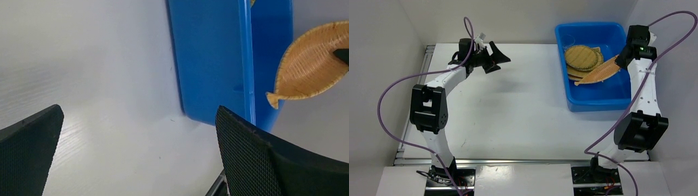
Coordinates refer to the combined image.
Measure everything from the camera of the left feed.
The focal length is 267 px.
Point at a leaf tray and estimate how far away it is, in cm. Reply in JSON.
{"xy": [313, 61], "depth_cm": 49.9}
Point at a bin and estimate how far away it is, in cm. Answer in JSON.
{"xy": [209, 17], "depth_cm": 40.3}
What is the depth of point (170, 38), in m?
0.480
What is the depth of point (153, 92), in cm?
44.6
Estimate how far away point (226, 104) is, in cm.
43.9
